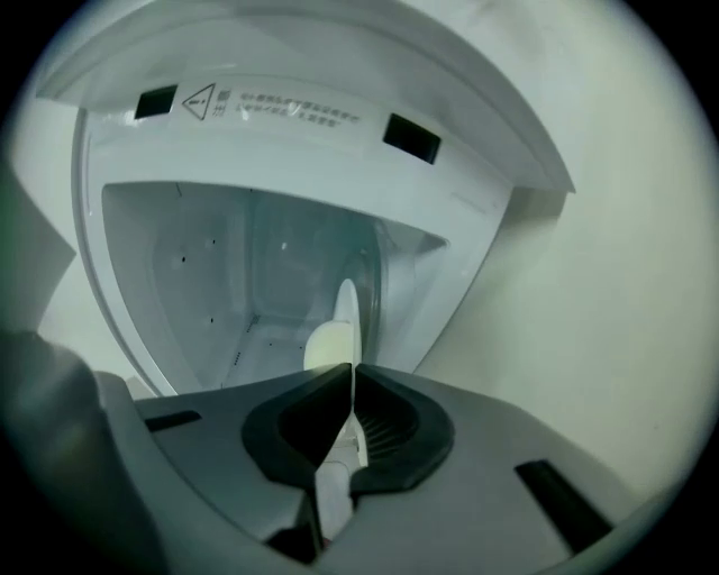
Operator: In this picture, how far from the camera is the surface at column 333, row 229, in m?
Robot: 0.296
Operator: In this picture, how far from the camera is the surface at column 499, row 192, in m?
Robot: 0.067
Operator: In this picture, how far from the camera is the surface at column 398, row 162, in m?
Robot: 0.054
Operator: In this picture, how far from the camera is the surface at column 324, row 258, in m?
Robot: 0.328
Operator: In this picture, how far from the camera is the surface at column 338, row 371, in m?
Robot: 0.095
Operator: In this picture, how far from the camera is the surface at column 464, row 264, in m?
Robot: 0.086
